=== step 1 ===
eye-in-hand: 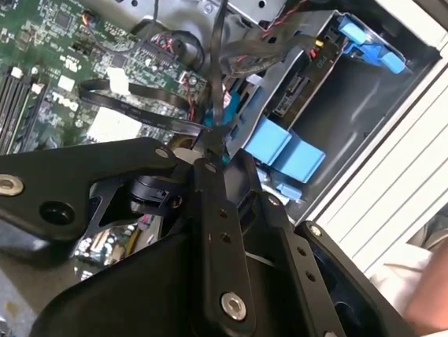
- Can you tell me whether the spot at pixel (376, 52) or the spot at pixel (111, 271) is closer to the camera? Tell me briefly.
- The spot at pixel (111, 271), by the look of it.
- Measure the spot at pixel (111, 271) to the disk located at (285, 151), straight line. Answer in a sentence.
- It's about 172 mm.
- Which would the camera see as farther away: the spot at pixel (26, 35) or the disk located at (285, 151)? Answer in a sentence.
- That's the spot at pixel (26, 35).
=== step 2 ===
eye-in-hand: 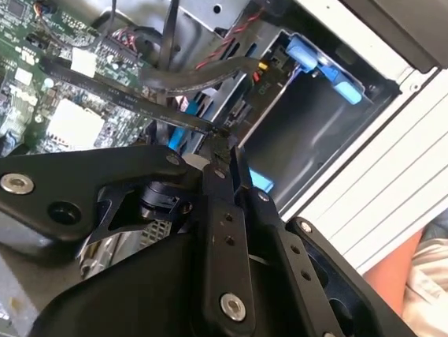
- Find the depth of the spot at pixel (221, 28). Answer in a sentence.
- That's 202 mm.
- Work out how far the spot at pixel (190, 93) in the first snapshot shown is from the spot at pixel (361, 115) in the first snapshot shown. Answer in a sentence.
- It's about 166 mm.
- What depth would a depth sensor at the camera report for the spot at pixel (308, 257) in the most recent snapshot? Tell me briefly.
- Depth: 92 mm.
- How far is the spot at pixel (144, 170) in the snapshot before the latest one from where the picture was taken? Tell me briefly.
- Roughly 99 mm.
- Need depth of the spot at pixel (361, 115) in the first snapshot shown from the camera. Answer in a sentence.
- Its depth is about 232 mm.
